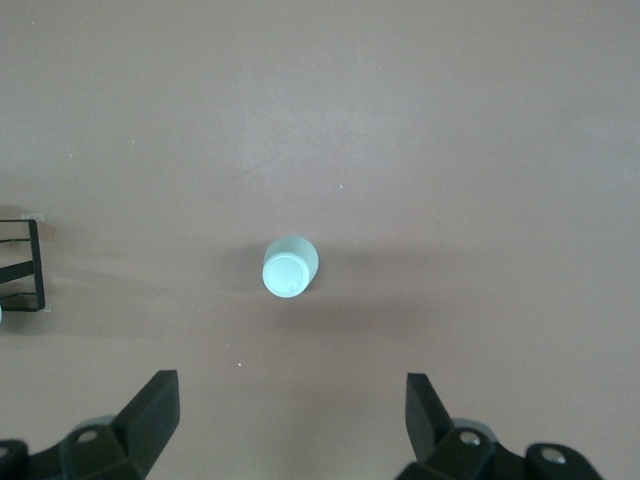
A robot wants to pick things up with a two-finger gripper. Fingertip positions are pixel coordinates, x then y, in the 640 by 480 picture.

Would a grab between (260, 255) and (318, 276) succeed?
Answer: Yes

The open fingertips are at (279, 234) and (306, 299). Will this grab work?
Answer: Yes

